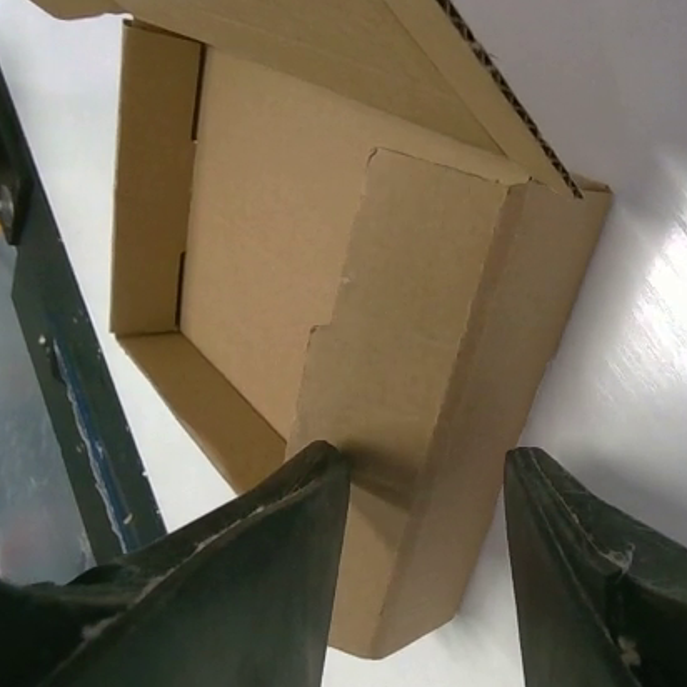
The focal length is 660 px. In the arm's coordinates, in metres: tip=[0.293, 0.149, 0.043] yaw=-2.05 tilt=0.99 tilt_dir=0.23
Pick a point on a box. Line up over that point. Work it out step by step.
Box: at (356, 239)
Where the gripper would land: (423, 457)
Gap right in the image: about -0.008 m
Gap up in the image: about 0.049 m
Image right, in the arm's axes = (cos(yaw), sin(yaw)) = (cos(-2.05), sin(-2.05)) = (-0.461, -0.887)
Image up, in the arm's axes = (-sin(yaw), cos(yaw)) = (0.887, -0.461)
Move = gap right * image right + gap up * image up = -0.008 * (-0.461, -0.887) + 0.049 * (0.887, -0.461) = (0.047, -0.015) m
Target = tip + move = (0.293, 0.149) + (0.047, -0.015) = (0.340, 0.134) m
Distance to move = sqrt(0.047^2 + (-0.015)^2) = 0.049 m
Lined up before moving (within 0.02 m)? 0.049 >= 0.02, so no
